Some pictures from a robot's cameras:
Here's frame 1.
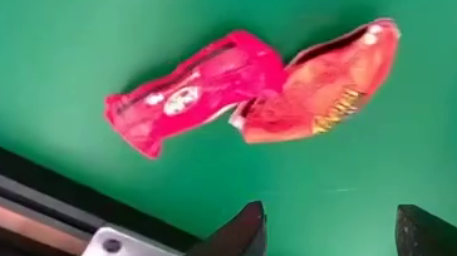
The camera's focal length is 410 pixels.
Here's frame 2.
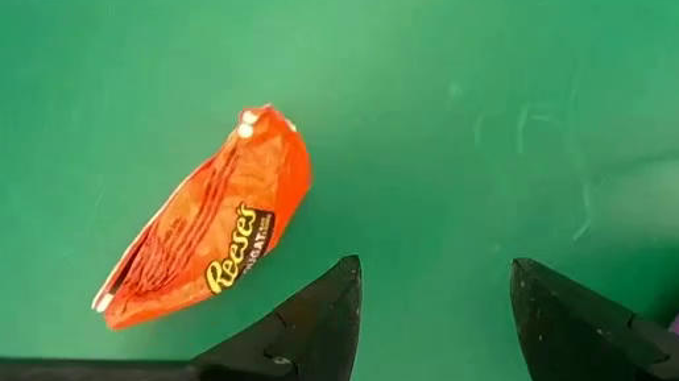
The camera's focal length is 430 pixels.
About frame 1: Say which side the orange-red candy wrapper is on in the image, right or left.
right

